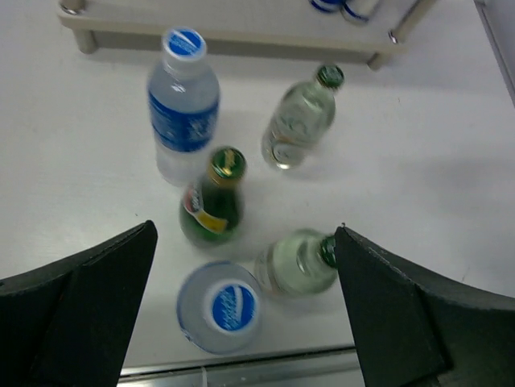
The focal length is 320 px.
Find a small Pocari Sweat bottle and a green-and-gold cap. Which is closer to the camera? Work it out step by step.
Small Pocari Sweat bottle: at (183, 82), depth ≈ 23.8 cm
Green-and-gold cap: at (330, 74), depth ≈ 29.7 cm
Depths: 23.8 < 29.7
Answer: small Pocari Sweat bottle
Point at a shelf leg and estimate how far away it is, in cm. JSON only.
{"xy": [414, 20], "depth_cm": 46.1}
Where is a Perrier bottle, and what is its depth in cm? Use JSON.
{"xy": [212, 203], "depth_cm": 26.2}
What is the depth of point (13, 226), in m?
0.34
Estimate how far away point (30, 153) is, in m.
0.37
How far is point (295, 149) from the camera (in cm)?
37.5
